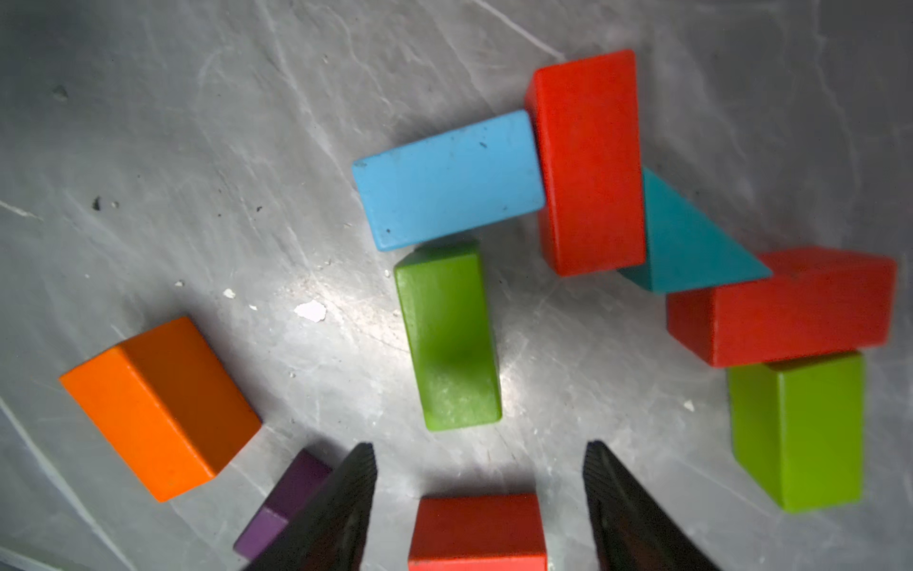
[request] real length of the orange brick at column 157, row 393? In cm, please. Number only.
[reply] 5.9
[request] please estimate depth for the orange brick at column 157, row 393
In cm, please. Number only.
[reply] 12.2
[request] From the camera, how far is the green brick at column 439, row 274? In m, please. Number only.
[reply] 0.109
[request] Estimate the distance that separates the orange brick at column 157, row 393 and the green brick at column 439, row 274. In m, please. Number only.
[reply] 0.118
